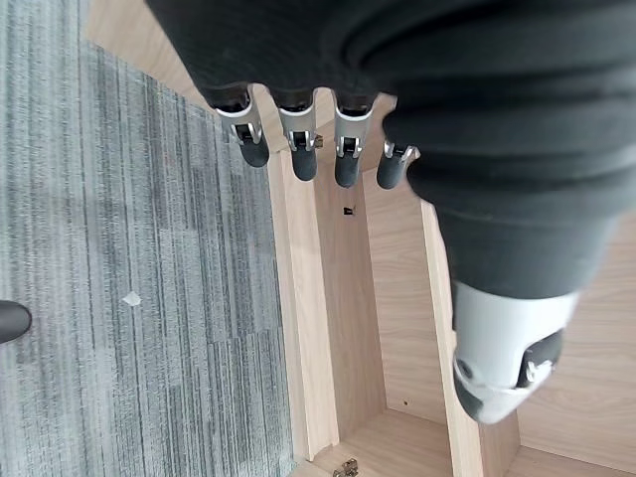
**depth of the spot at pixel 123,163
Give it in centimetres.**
61.0 cm

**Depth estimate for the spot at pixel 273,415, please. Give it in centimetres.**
79.0 cm

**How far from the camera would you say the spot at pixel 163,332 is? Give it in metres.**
0.624 m

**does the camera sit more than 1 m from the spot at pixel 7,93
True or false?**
false

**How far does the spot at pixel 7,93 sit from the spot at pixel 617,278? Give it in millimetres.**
1160 mm

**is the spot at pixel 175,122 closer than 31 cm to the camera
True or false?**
false

